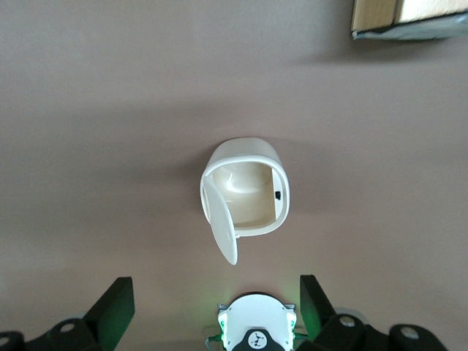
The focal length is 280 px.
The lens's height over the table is 50.5 cm.
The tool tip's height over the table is 38.5 cm.
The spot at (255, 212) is 7.5 cm above the table.
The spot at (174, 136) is 0.0 cm above the table.
